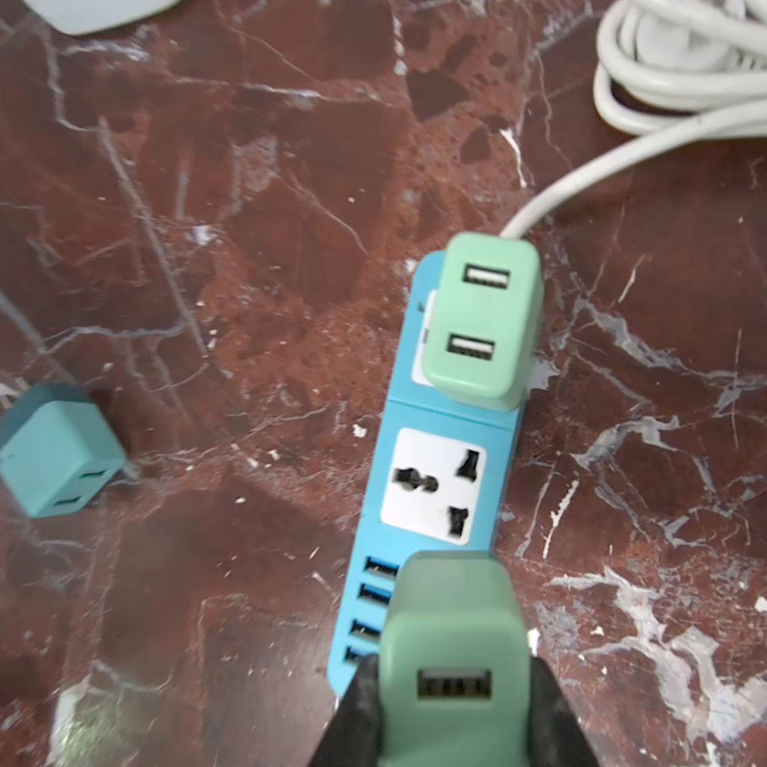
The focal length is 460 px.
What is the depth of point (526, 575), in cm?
18.9
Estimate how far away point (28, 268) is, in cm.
24.9
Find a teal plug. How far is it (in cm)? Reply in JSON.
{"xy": [57, 454], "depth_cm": 20.6}
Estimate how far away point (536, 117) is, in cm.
20.3
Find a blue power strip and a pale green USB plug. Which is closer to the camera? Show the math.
Blue power strip: at (417, 408), depth ~ 17.2 cm
Pale green USB plug: at (489, 288), depth ~ 12.3 cm
Comparison: 12.3 < 17.2
Closer: pale green USB plug
